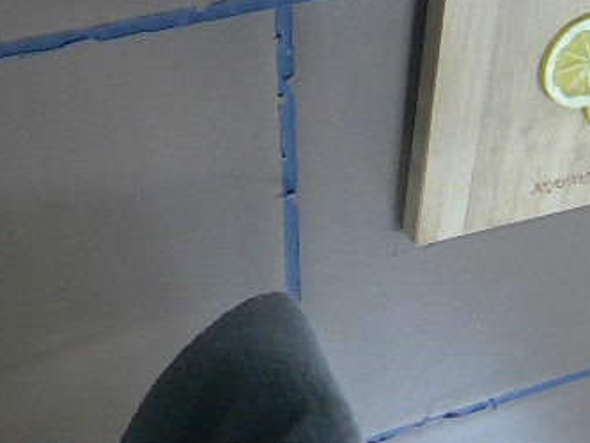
> please estimate depth for the surface at 482,71
In centimetres, please. Reply in plain English.
Roughly 49.0 cm.
> please estimate depth for the surface at 415,204
In centimetres, please. Reply in plain English.
Roughly 53.8 cm.
> please estimate depth for the surface at 422,236
In centimetres, please. Reply in plain English.
Roughly 55.1 cm.
> please estimate depth for the surface at 461,236
In centimetres, please. Reply in plain English.
Roughly 58.9 cm.
> please estimate depth for the surface at 449,181
In centimetres, please. Reply in plain English.
Roughly 53.2 cm.
> please estimate depth for the surface at 564,34
In centimetres, please. Reply in plain English.
Roughly 49.4 cm.
> Can you tell how far the surface at 126,142 is from the camera (centimetres)? Reply in plain English.
About 44.6 cm.
